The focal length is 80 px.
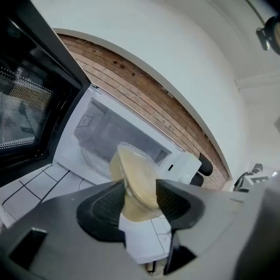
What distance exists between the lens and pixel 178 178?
240mm

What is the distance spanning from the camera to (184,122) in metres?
0.785

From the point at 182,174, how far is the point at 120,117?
257 millimetres

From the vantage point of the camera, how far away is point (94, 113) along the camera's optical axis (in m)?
0.330

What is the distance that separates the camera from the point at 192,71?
56.2cm

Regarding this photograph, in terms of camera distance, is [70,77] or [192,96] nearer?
[70,77]

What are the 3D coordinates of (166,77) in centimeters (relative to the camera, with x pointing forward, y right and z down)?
(52.4, 20.4, -47.5)

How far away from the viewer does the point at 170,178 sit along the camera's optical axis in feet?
0.819

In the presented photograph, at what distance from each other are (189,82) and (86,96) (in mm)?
810

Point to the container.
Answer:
[135, 183]

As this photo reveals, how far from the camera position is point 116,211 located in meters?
0.086

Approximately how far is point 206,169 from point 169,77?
0.960m

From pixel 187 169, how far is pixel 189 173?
0.024 m

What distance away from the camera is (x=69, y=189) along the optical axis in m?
0.154

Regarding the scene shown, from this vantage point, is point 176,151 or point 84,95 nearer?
point 84,95

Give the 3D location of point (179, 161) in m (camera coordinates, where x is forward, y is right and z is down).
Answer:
(0.255, 0.132, 0.072)

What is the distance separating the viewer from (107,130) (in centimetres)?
44.6

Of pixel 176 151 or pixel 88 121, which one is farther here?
pixel 88 121
